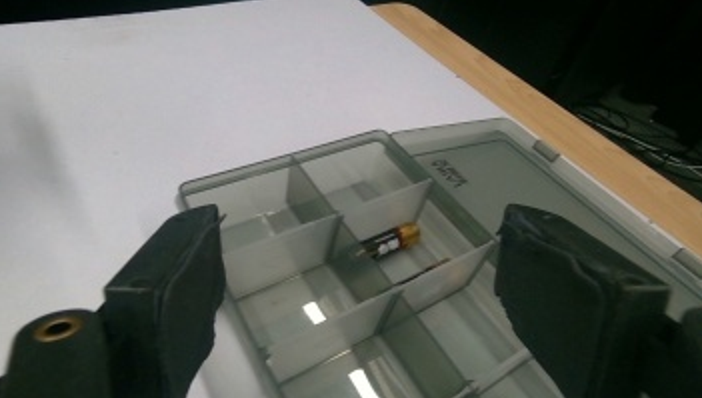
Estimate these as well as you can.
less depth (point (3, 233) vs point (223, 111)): point (3, 233)
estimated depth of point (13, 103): 28.9cm
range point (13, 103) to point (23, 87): 2.0cm
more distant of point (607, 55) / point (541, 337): point (607, 55)
